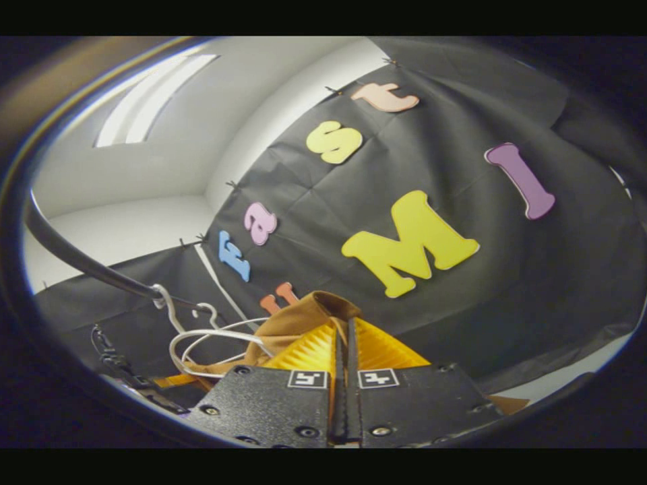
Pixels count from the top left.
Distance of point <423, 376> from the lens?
~5.5 cm
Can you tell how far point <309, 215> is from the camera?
~67.4 cm
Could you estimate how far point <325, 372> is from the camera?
~6.7 cm
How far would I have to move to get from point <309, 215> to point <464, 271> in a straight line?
~51.5 cm
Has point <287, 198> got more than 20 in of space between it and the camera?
yes
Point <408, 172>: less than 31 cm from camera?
no
